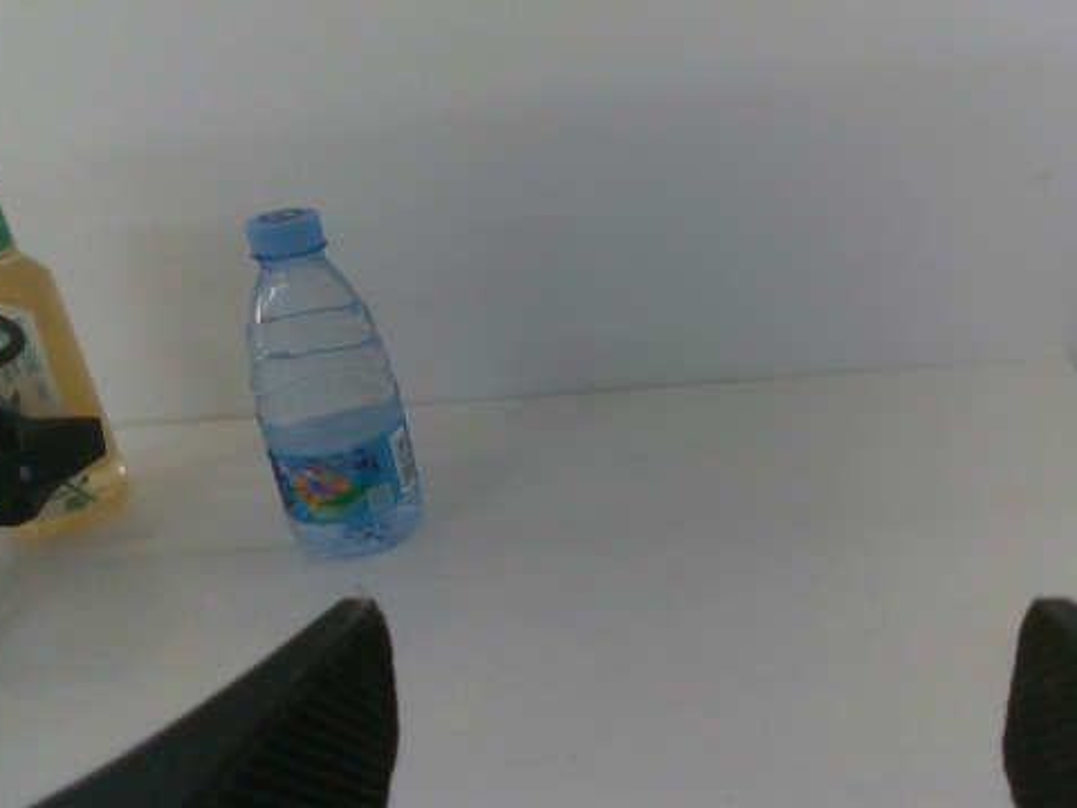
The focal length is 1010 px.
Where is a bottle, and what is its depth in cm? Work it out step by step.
Pixel: (321, 378)
Endpoints: (276, 212), (369, 552)
Span in pixels = √((369 − 276)² + (552 − 212)²) = 352 px
Real span ≈ 16.8 cm
Depth = focal length × real span ÷ span in pixels = 1010 × 16.8 ÷ 352 = 48.2 cm
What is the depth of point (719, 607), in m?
0.441
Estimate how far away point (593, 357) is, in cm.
65.3
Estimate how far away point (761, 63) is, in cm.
56.9
